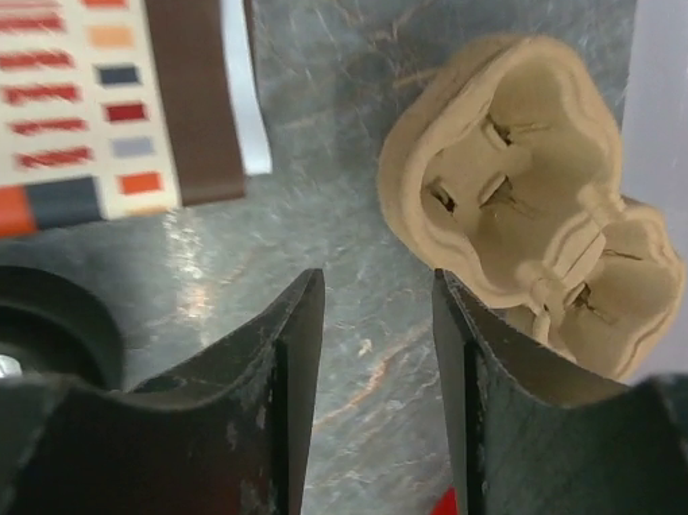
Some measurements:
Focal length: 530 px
### Is the pulp carrier at pixel (528,198) less than 10 centimetres away from the gripper tips or not? Reply YES or NO.
NO

